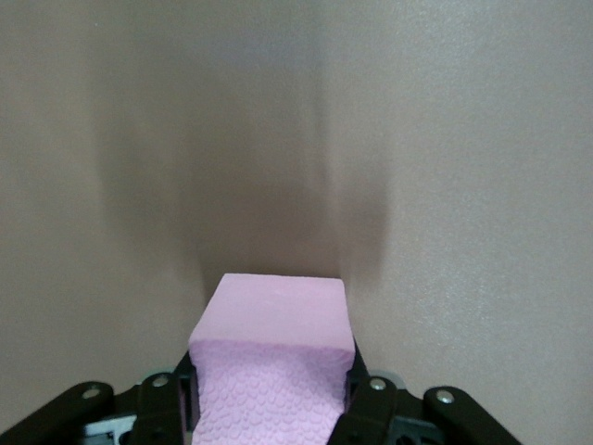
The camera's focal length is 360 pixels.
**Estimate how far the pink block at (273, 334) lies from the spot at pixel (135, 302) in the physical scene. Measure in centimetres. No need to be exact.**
Straight-line distance, the spot at pixel (135, 302) to the pink block at (273, 334): 11 cm.

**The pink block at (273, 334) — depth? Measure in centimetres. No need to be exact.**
The distance from the camera to the pink block at (273, 334) is 13 cm.

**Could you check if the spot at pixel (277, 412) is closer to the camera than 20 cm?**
Yes

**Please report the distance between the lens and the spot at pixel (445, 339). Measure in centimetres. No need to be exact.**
The spot at pixel (445, 339) appears at a camera distance of 18 cm.

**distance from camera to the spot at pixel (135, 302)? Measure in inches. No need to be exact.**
The camera is separated from the spot at pixel (135, 302) by 8 in.

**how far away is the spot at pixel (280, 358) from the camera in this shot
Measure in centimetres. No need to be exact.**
Measured from the camera, the spot at pixel (280, 358) is 13 cm away.

